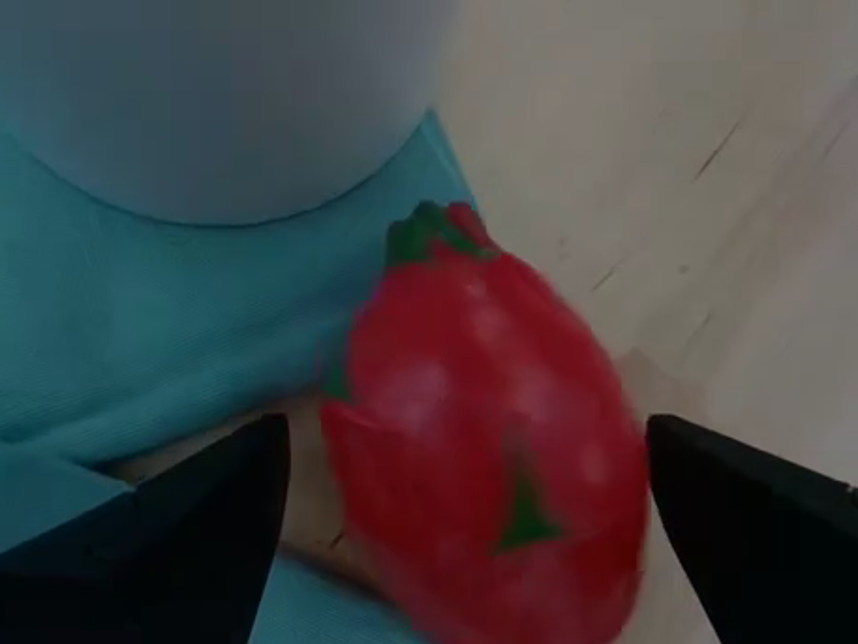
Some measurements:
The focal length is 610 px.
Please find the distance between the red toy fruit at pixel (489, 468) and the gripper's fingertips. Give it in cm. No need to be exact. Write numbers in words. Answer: Three centimetres.
